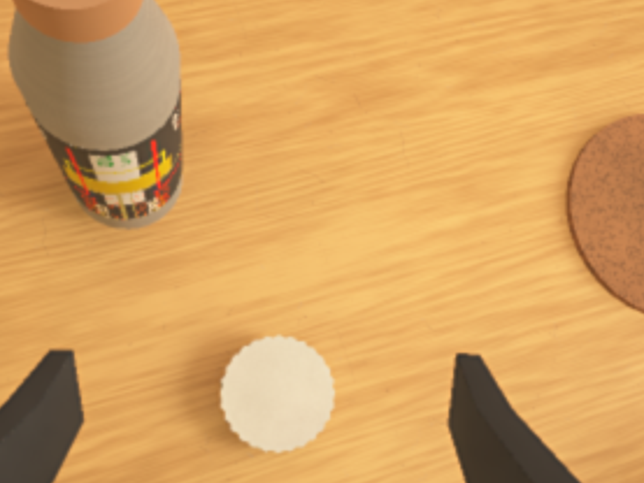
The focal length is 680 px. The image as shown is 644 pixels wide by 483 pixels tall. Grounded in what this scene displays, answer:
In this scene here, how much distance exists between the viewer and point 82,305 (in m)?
0.265

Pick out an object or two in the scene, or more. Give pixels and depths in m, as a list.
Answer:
- cap [277, 393]: 0.258 m
- bottle [94, 52]: 0.160 m

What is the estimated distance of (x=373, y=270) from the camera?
29.2 cm

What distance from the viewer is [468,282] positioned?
0.299 meters

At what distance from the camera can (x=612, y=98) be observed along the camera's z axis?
1.107ft

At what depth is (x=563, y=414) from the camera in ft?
0.959
